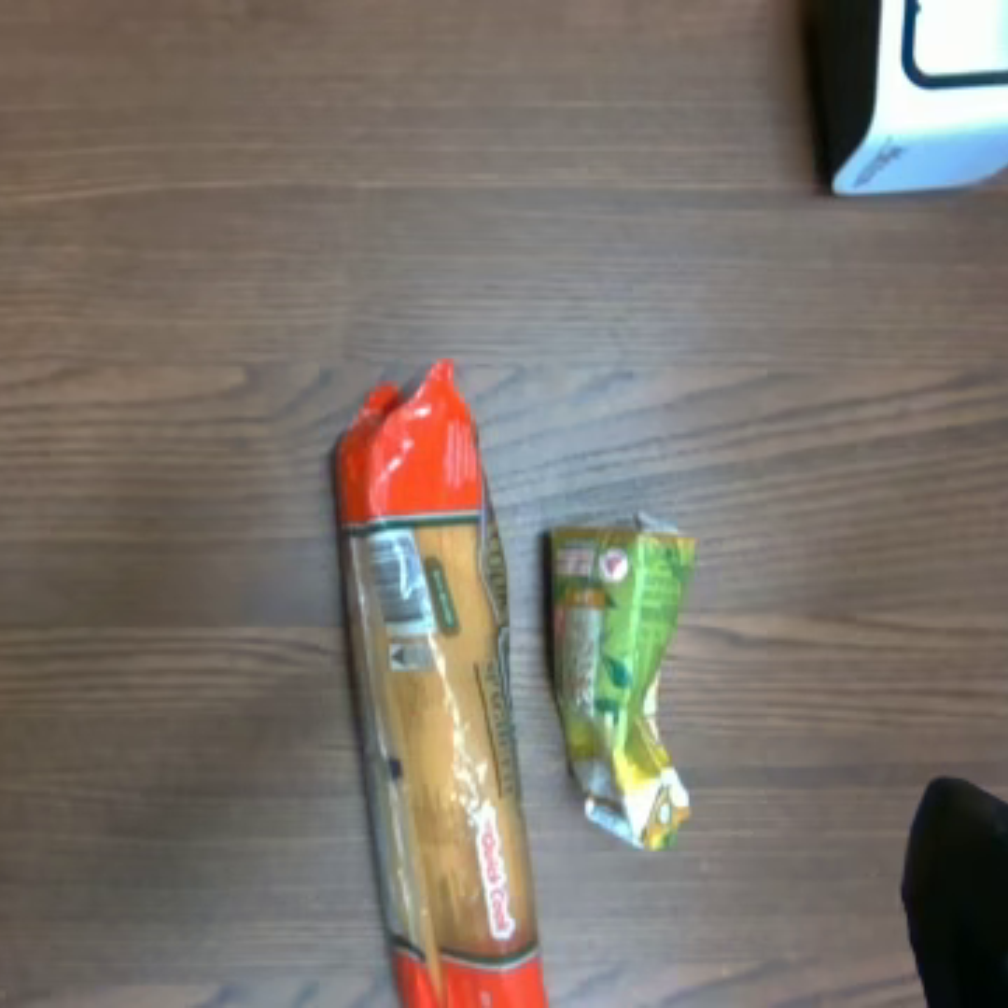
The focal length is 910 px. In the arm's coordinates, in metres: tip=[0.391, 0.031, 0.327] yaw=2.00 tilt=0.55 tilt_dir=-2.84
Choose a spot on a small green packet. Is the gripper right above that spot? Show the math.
Small green packet: pixel (623, 569)
Where the gripper would land: (357, 647)
Gap right in the image ~ 0.109 m
Gap up in the image ~ 0.034 m
Image right, in the arm's axes = (cos(yaw), sin(yaw)) = (cos(2.00), sin(2.00)) = (-0.416, 0.909)
Image up, in the arm's axes = (-sin(yaw), cos(yaw)) = (-0.909, -0.416)
Move = gap right * image right + gap up * image up = 0.109 * (-0.416, 0.909) + 0.034 * (-0.909, -0.416) = (-0.076, 0.085) m
New position = tip + move = (0.391, 0.031) + (-0.076, 0.085) = (0.315, 0.116) m
Length of the move = sqrt((-0.076)**2 + 0.085**2) = 0.114 m
Lined up (within 0.02 m)? 0.114 >= 0.02, so no
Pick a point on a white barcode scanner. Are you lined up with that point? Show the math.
White barcode scanner: pixel (942, 85)
Where the gripper would land: (357, 647)
Gap right in the image ~ 0.252 m
Gap up in the image ~ 0.248 m
Image right, in the arm's axes = (cos(yaw), sin(yaw)) = (cos(2.00), sin(2.00)) = (-0.416, 0.909)
Image up, in the arm's axes = (-sin(yaw), cos(yaw)) = (-0.909, -0.416)
Move = gap right * image right + gap up * image up = 0.252 * (-0.416, 0.909) + 0.248 * (-0.909, -0.416) = (-0.330, 0.126) m
New position = tip + move = (0.391, 0.031) + (-0.330, 0.126) = (0.061, 0.157) m
Length of the move = sqrt((-0.330)**2 + 0.126**2) = 0.353 m
Lined up (within 0.02 m)? 0.353 >= 0.02, so no
